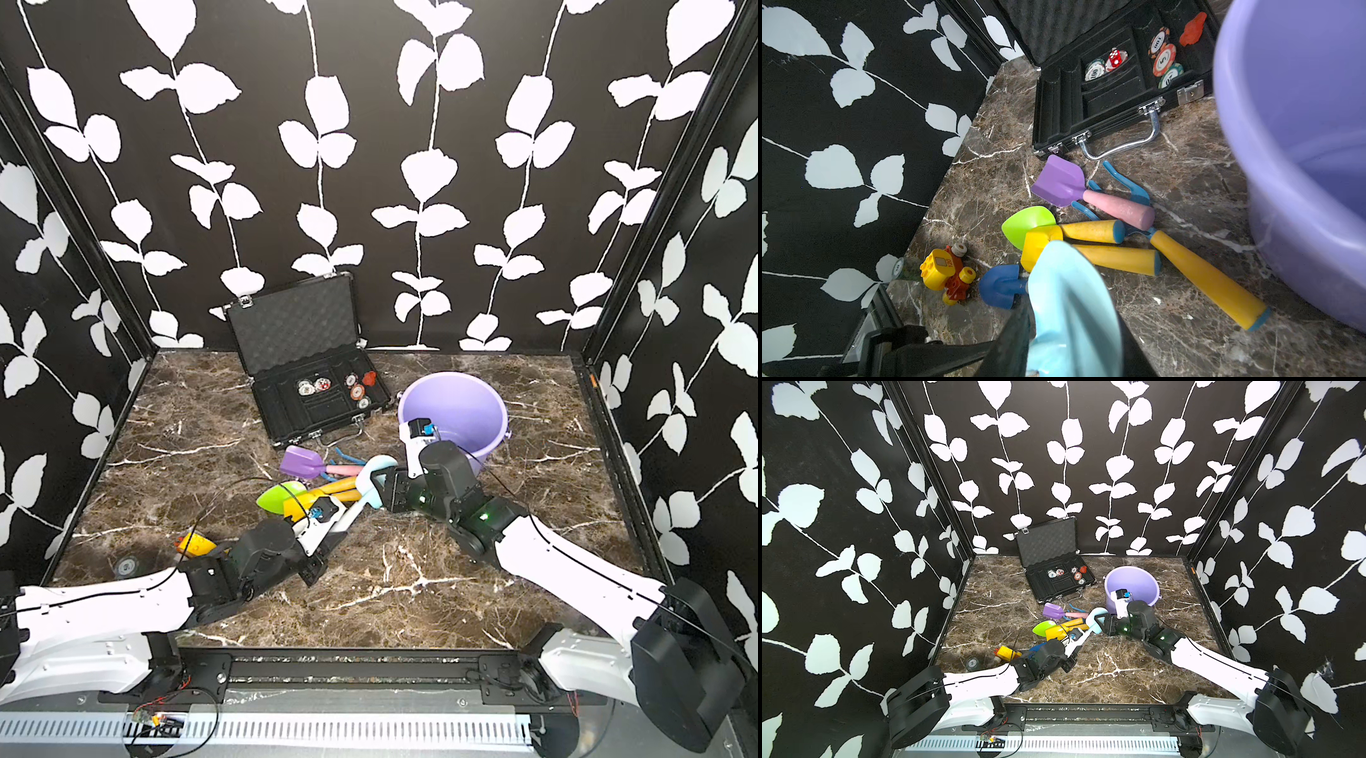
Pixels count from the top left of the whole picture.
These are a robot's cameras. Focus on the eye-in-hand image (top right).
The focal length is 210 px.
Input: Pixel [997, 56] is it farther from camera than pixel [1148, 33]? Reply YES or NO.
Output: YES
Input: which one closer to camera, pixel [1010, 252] or pixel [1222, 291]?
Output: pixel [1222, 291]
Input: When you look at this picture and think about how far things are from the camera, which would you say is nearer, pixel [902, 367] or pixel [1149, 27]?
Output: pixel [902, 367]
Input: Not the pixel distance, the real one: how far is pixel [902, 367] from pixel [1010, 252]? (in meters)
Output: 0.214
Input: Find the distance between pixel [1112, 225] and the camera. (in meters)
Output: 0.240
Input: How far does pixel [1222, 291] sit from pixel [1149, 27]? (in meters)
Output: 0.387
Input: Distance of pixel [1148, 33] relative to pixel [997, 56]? (in meters)
Output: 0.525
